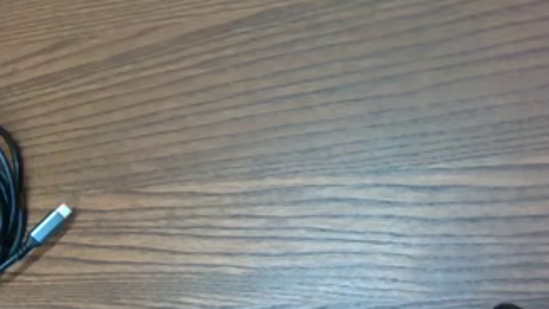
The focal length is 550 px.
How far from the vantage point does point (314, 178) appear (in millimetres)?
327

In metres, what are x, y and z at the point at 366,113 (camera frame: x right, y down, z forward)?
(0.055, -0.025, 0.334)

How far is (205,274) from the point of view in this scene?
0.320m

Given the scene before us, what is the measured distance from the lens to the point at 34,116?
376 millimetres

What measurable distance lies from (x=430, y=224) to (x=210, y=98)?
0.155 metres

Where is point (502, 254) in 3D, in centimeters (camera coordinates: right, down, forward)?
(11.7, 5.1, 29.8)

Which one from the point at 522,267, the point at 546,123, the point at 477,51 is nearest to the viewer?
the point at 522,267

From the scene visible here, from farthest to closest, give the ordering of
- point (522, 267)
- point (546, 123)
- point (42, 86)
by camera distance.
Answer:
point (42, 86), point (546, 123), point (522, 267)

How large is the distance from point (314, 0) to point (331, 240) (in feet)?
0.526

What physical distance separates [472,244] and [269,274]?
110mm

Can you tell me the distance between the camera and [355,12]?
35.8cm

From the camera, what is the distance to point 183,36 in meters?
0.376

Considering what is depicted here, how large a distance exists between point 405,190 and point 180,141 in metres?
0.141

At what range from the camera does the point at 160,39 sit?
0.378 m

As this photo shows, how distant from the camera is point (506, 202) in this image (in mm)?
305

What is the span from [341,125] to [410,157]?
4.4 cm

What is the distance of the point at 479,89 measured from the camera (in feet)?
1.074

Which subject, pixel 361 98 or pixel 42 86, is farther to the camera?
pixel 42 86

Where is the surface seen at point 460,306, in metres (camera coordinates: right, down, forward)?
(0.094, 0.078, 0.293)

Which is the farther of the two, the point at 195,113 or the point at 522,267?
the point at 195,113

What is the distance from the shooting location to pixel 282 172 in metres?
0.332

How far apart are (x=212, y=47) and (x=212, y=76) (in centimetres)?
2.2

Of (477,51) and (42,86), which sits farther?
(42,86)
